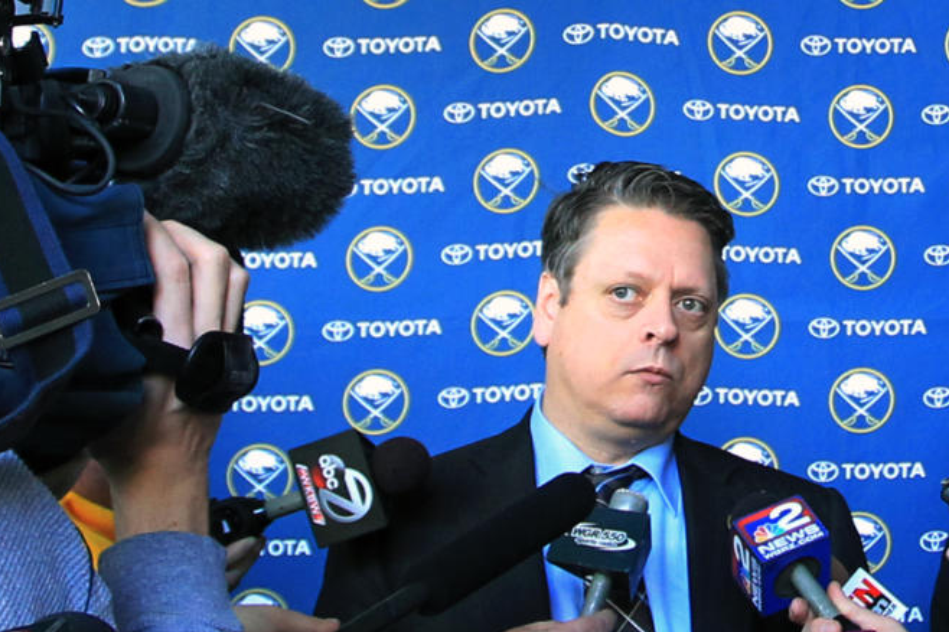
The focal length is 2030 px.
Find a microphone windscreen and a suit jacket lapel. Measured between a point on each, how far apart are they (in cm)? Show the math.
Microphone windscreen: at (254, 155), depth: about 121.2 cm
Suit jacket lapel: at (711, 615), depth: about 165.5 cm
Gap across the image: about 41.4 cm
Depth gap = 165.5 - 121.2 = 44.3 cm
Total distance = sqrt(gap across the image^2 + depth gap^2) = sqrt(41.4^2 + 44.3^2) = 60.6 cm
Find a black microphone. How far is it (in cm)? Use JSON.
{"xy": [434, 583], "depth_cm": 138.9}
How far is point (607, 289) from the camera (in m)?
1.759
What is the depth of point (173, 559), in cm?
111.7
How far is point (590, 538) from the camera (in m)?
1.544
